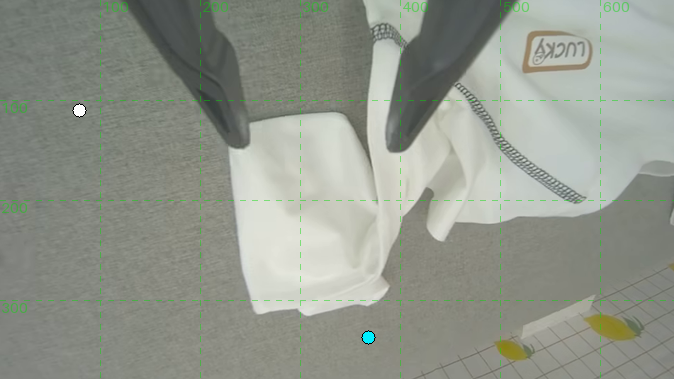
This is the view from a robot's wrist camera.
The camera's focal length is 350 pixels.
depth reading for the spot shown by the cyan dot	291 millimetres
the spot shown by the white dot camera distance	153 millimetres
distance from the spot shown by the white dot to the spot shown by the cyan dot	252 millimetres
